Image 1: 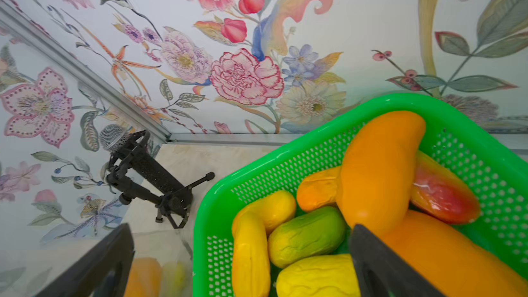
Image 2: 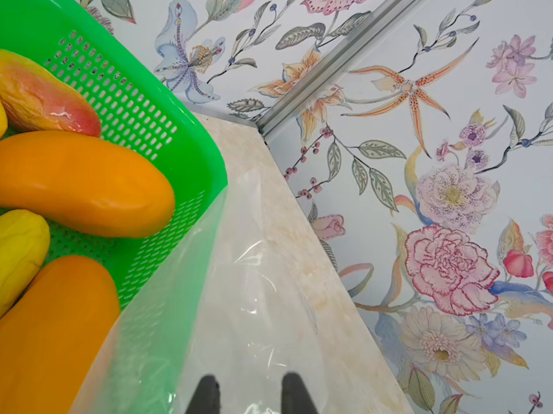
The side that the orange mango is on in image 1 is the right.
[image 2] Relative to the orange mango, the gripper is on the right.
